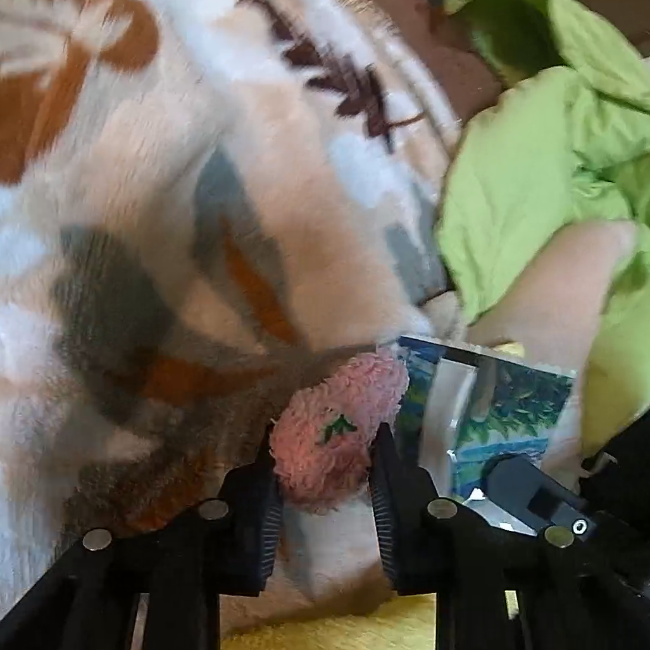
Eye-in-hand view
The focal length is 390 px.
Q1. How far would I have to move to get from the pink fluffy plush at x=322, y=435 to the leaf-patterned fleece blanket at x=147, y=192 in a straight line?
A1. Around 81 millimetres, point to point.

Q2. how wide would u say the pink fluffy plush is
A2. 25 millimetres wide.

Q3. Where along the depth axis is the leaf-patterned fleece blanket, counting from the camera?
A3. I'd say 95 millimetres.

